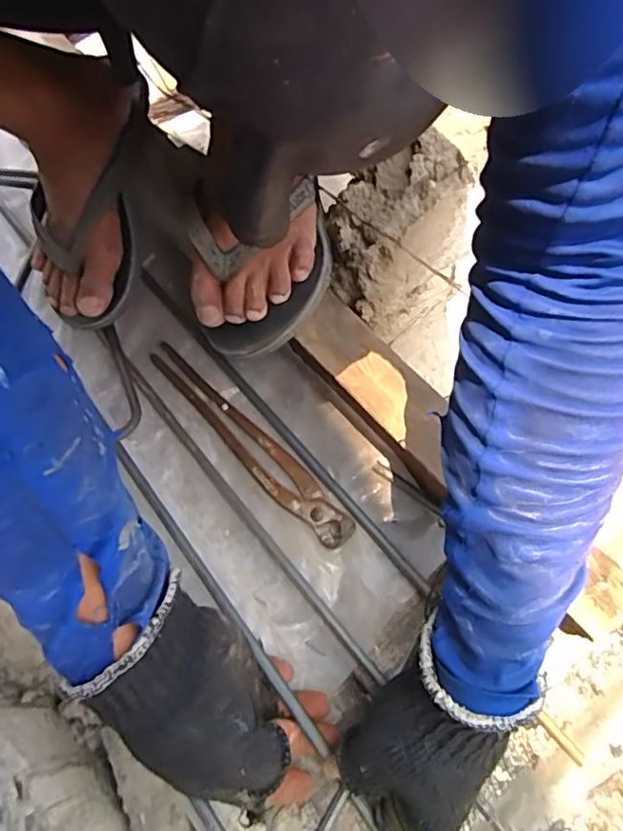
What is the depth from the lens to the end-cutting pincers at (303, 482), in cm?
47.4
